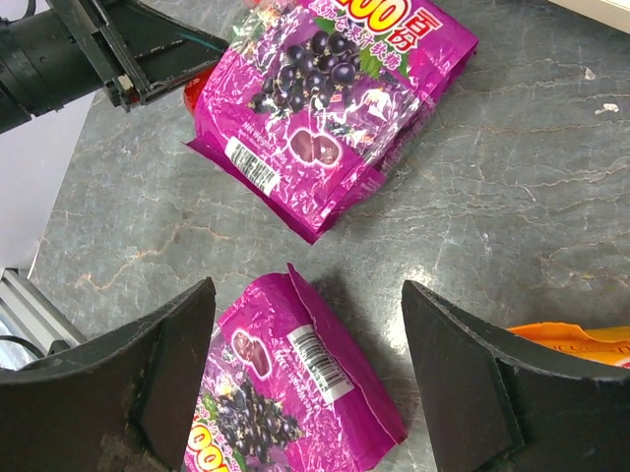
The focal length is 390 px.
Q1. From the camera's view, to reach the purple candy bag located at <309, 98>, which way must the orange bag located at <606, 346> travel horizontally?
A1. Left.

Q2. The purple candy bag located at <309, 98> is fixed in place. Closer to the camera or farther from it: which way does the orange bag located at <606, 346> have to go to reach it?
A2. Farther.

Q3. To head to the purple candy bag located at <309, 98>, should the orange bag located at <606, 346> move down or up in the image?
A3. Up.

